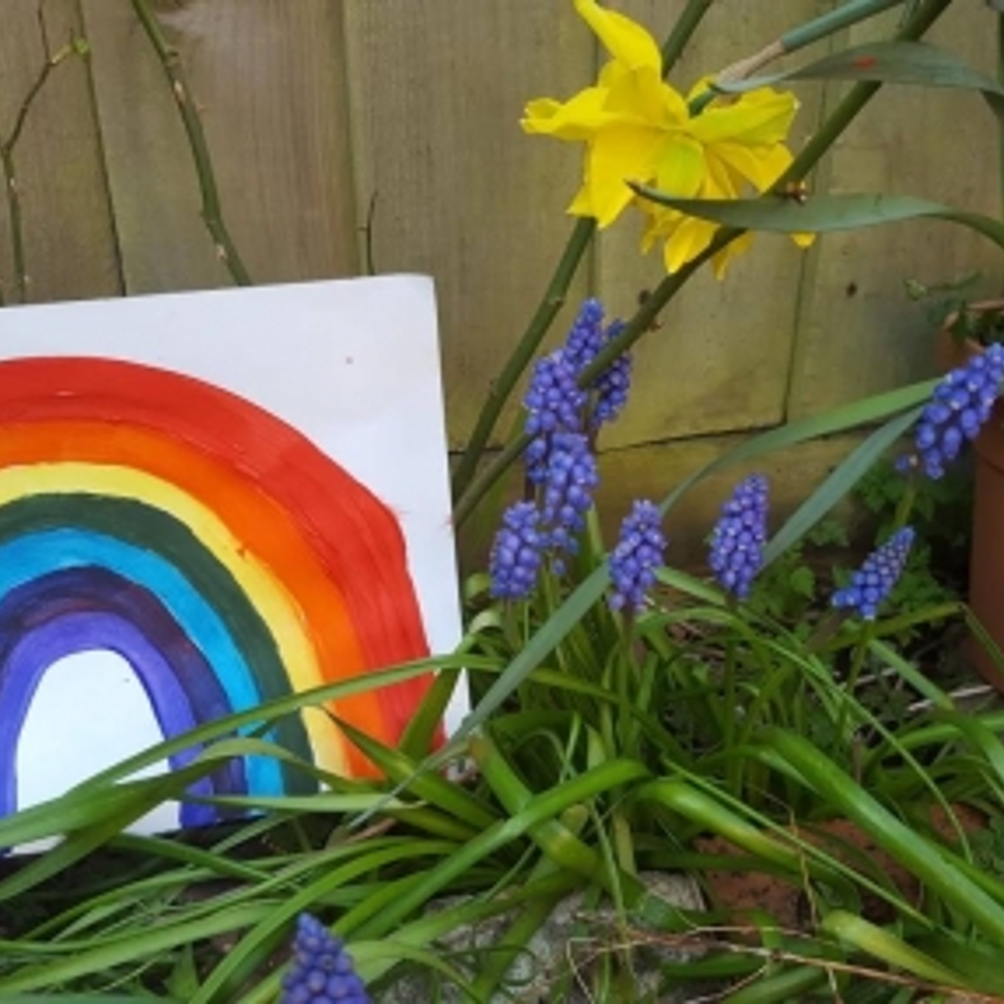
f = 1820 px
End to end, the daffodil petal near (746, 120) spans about 0.038 metres.
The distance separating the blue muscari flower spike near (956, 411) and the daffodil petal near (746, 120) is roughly 0.122 metres.
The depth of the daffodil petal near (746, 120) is 0.623 metres.
